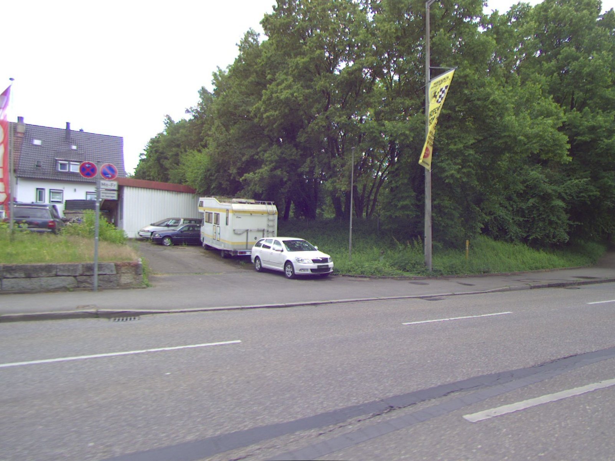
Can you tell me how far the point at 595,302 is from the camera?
347 inches

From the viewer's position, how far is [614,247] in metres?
34.4

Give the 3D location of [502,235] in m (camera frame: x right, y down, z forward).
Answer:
(12.24, 0.33, 23.72)

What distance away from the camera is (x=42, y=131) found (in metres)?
42.1

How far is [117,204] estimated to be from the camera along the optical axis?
2978cm

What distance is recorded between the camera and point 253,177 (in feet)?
64.2

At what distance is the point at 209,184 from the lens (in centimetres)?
2674

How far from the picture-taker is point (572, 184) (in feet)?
77.8

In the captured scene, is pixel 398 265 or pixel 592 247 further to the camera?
pixel 592 247

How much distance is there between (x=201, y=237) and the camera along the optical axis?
77.1ft

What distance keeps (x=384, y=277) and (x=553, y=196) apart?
15544 millimetres

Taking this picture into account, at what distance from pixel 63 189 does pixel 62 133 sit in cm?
738

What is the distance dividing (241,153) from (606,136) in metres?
21.5

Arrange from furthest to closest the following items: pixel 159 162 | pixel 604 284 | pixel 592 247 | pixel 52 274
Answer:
pixel 159 162 → pixel 592 247 → pixel 604 284 → pixel 52 274

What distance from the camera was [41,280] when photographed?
31.0ft

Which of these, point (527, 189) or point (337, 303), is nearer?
point (337, 303)

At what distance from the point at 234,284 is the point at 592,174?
25.3m

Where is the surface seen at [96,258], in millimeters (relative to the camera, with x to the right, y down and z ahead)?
(-5674, 731, 10225)

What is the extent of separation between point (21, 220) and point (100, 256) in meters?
5.59

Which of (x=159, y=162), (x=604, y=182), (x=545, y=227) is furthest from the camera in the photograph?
(x=159, y=162)

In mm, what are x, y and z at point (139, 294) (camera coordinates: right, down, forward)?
(-3964, 1467, 8963)

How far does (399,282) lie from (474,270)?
5.85 meters

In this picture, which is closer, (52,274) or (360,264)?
(52,274)
